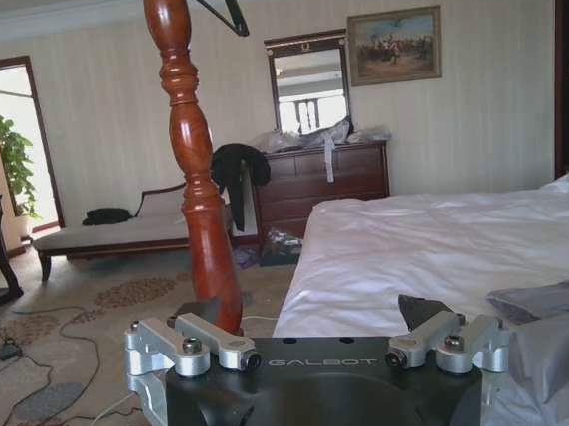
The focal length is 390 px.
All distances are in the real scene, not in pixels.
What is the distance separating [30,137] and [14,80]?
3.471 ft

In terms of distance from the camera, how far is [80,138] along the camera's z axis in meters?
3.999

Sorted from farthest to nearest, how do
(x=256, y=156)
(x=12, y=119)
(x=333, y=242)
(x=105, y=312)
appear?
(x=12, y=119) → (x=256, y=156) → (x=105, y=312) → (x=333, y=242)

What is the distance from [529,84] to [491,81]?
0.329 metres

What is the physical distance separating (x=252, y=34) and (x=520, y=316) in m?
3.635

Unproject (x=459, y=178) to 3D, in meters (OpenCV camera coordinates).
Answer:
(1.655, -0.329, 3.674)

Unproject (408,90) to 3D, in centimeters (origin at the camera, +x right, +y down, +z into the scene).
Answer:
(114.4, -112.8, 358.6)

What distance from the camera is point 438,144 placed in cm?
364.1

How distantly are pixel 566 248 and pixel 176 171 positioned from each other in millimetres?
3559

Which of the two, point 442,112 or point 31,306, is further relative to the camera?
point 442,112

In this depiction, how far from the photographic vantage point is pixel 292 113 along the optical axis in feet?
12.048

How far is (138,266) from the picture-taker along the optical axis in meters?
3.558

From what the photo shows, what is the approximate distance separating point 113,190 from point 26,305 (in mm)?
1500

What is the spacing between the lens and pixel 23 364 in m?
1.951

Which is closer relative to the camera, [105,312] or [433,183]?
[105,312]

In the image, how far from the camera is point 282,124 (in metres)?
3.700

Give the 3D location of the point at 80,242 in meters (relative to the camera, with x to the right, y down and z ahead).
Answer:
(-1.756, 0.258, 3.376)

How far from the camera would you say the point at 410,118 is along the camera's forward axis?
11.904 ft

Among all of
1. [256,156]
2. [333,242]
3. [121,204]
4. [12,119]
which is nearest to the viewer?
[333,242]

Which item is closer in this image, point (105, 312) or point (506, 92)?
point (105, 312)

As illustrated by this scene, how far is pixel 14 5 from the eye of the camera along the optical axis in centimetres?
370.6

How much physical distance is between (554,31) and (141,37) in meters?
3.753

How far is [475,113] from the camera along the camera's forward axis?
355.6cm
